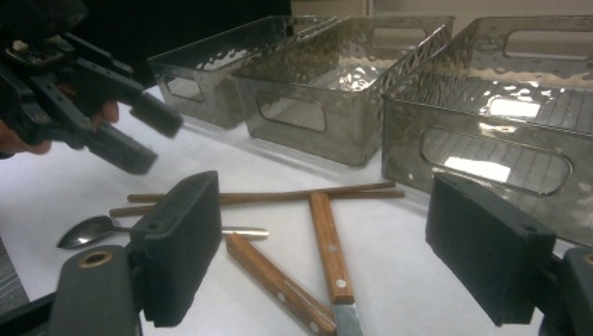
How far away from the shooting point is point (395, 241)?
0.698ft

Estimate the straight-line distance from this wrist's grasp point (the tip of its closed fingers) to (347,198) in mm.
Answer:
147

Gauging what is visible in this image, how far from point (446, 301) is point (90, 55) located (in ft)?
1.017

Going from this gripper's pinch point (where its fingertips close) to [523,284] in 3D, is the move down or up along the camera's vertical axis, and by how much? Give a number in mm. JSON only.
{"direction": "down", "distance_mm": 19}

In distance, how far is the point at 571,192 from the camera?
175mm

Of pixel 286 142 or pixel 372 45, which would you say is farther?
pixel 372 45

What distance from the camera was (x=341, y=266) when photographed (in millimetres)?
185

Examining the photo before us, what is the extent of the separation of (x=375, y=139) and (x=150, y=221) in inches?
9.72

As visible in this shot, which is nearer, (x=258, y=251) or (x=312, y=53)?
(x=258, y=251)

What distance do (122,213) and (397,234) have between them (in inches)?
9.35

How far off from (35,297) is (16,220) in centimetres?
11.9

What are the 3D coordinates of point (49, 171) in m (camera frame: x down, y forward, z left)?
(0.004, 0.356, 0.291)

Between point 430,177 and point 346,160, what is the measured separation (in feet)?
0.256

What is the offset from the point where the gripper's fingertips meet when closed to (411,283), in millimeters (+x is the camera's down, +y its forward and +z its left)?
(64, 74, -62)

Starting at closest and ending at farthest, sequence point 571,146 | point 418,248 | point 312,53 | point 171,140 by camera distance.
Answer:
point 571,146, point 418,248, point 171,140, point 312,53

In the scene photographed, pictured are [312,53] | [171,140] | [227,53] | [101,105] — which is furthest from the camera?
[227,53]

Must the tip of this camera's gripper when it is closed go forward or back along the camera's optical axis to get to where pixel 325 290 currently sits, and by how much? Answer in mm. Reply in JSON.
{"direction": "forward", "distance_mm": 77}

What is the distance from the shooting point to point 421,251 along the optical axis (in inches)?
8.01

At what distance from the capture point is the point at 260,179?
291 mm

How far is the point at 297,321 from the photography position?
176 millimetres

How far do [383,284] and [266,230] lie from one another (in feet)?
0.309

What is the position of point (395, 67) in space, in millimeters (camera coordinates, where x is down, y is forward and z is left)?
(-91, 276, -90)

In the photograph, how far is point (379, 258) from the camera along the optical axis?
204 mm

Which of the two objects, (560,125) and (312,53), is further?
(312,53)

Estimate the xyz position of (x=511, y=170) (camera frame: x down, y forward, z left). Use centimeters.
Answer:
(0.2, 24.9, -17.8)

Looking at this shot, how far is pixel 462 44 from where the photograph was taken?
0.344 m

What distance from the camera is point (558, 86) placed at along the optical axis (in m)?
0.357
